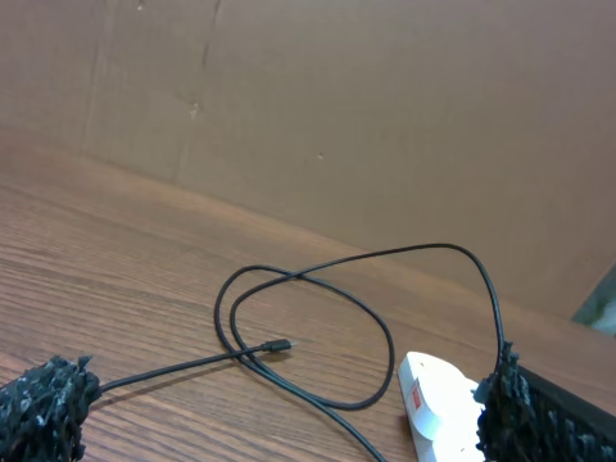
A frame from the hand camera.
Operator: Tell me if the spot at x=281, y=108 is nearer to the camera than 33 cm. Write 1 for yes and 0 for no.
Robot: 0
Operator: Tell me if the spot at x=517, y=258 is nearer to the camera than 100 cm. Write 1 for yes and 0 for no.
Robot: 1
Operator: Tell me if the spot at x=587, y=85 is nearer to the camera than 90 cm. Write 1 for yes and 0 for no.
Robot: 1
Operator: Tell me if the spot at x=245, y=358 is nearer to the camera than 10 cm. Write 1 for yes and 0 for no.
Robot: 0
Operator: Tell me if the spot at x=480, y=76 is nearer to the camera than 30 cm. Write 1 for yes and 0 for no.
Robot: 0
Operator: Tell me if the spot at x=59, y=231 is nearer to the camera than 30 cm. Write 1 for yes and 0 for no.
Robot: 0
